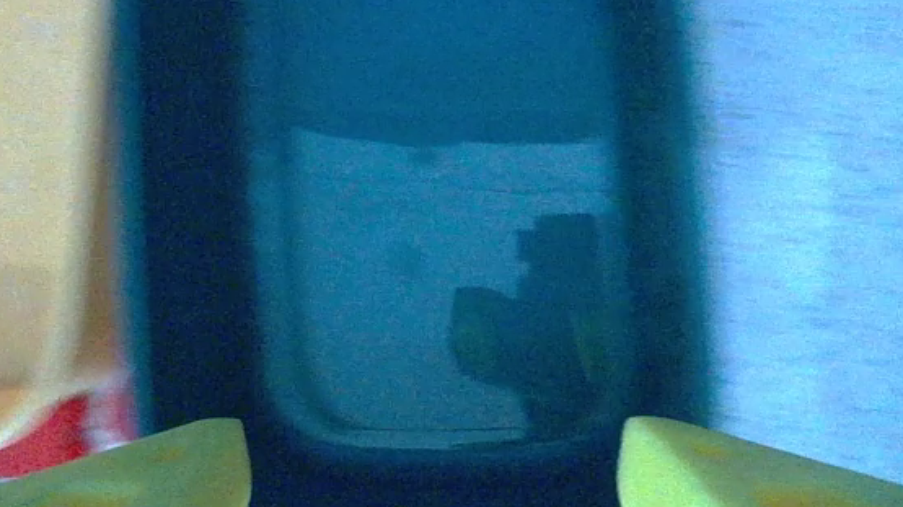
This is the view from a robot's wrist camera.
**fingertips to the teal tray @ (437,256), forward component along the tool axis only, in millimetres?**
133 mm

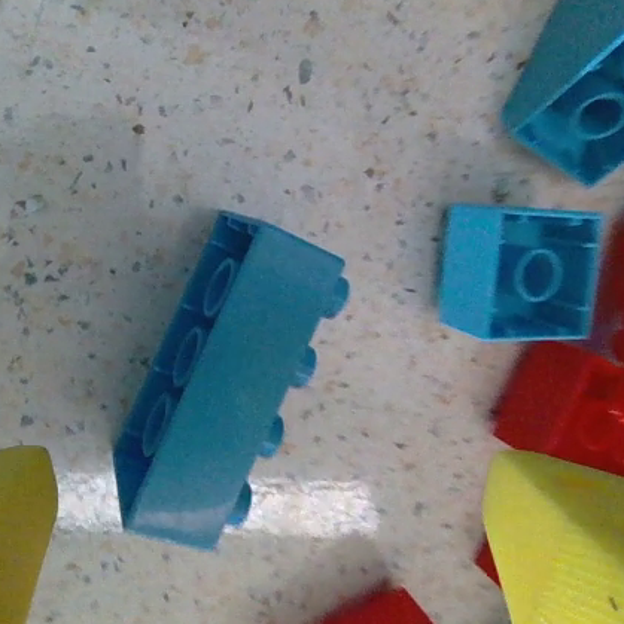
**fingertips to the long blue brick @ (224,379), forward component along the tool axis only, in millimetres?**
19 mm

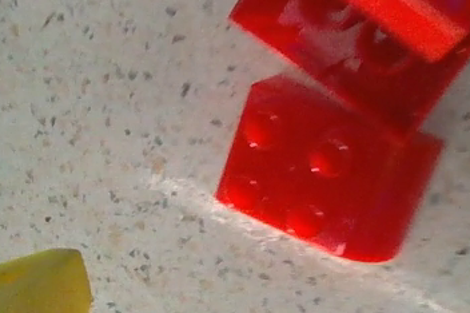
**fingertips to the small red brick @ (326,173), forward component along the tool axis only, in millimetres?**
29 mm

